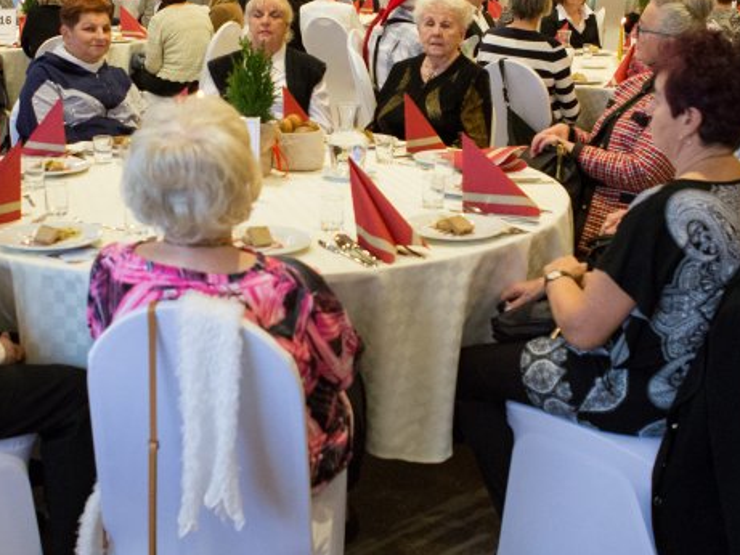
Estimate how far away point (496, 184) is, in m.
2.957
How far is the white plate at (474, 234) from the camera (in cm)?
284.0
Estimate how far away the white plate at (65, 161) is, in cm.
356.3
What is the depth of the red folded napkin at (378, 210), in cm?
261.3
